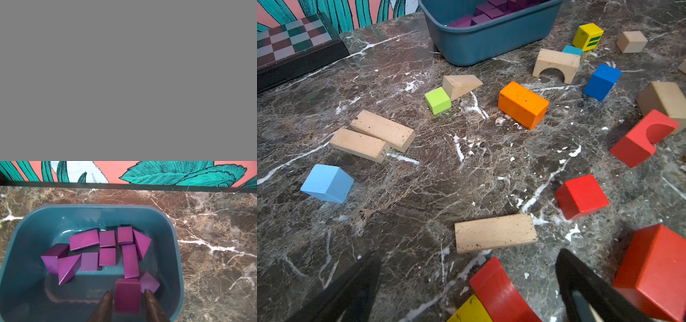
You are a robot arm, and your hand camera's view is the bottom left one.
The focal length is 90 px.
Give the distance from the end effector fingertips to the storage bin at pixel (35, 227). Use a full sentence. The Euclidean distance from the gripper fingertips to the storage bin at pixel (35, 227) is 18 centimetres.
